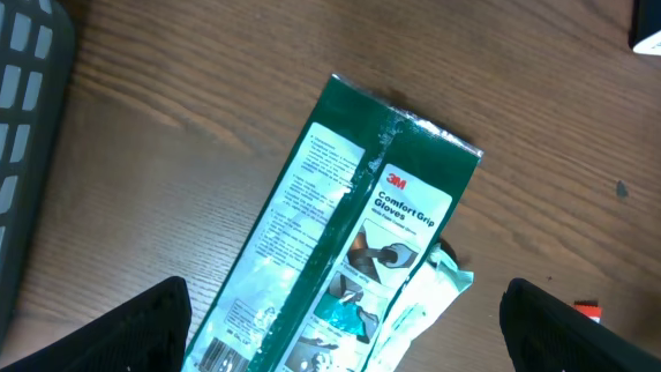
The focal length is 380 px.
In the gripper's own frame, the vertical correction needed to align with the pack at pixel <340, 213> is 9.3 cm down.
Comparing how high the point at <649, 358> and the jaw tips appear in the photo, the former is lower.
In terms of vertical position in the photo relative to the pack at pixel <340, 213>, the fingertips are further down.
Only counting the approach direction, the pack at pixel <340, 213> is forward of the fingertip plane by 18.3 cm.
